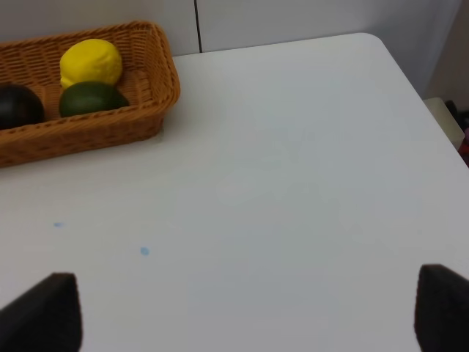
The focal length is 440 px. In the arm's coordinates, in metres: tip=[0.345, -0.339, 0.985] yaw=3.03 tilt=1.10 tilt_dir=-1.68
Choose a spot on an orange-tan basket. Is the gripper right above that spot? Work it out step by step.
Orange-tan basket: pixel (111, 128)
Going straight down, the gripper lands: below the picture
Error right in the picture ≈ -0.142 m
Error up in the picture ≈ 0.304 m
Picture right, in the arm's axes = (cos(yaw), sin(yaw)) = (cos(3.03), sin(3.03)) = (-0.994, 0.111)
Picture up, in the arm's axes = (-sin(yaw), cos(yaw)) = (-0.111, -0.994)
Move = error right · picture right + error up · picture up = -0.142 · (-0.994, 0.111) + 0.304 · (-0.111, -0.994) = (0.107, -0.318) m
New position = tip + move = (0.345, -0.339) + (0.107, -0.318) = (0.452, -0.657) m
Distance to move = √(0.107² + (-0.318)²) = 0.336 m
Lined up (within 0.02 m)? 0.336 ≥ 0.02, so no
